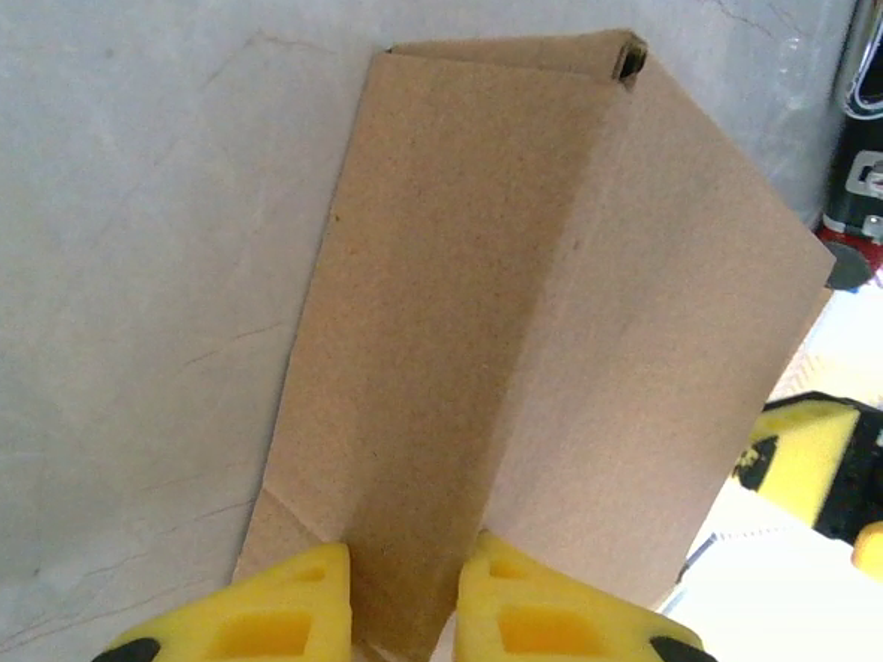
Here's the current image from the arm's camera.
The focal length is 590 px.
distance from fingertips to the cardboard @ [525, 293] = 5.1cm
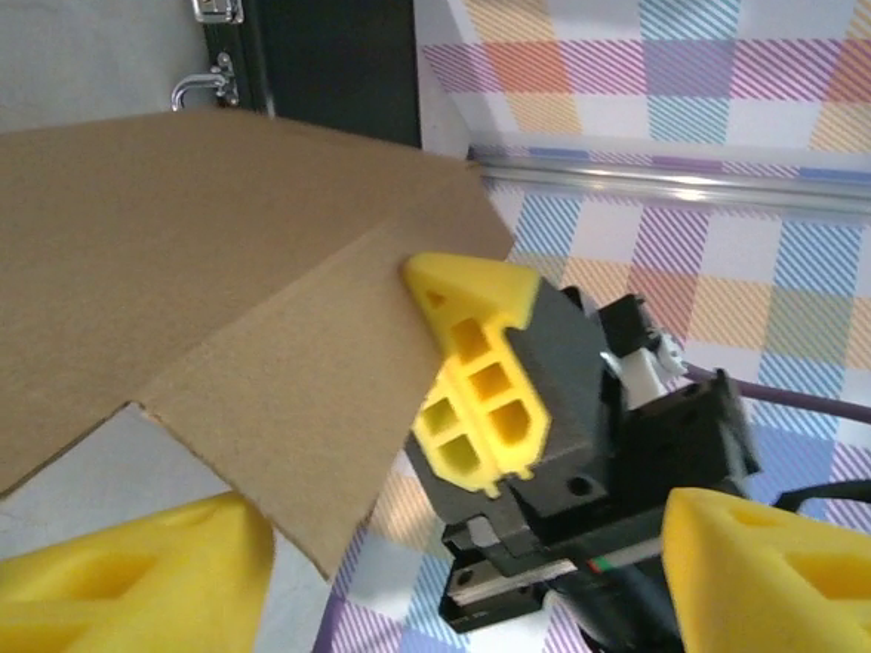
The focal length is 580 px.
distance from fingertips to the black case @ [320, 30] = 42.4cm
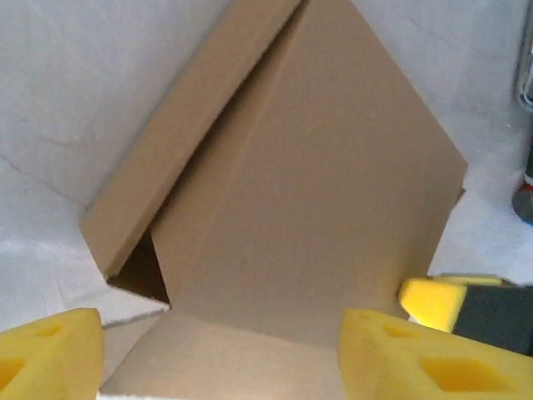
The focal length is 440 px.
distance from fingertips to the paper box @ [302, 177] = 9.9cm
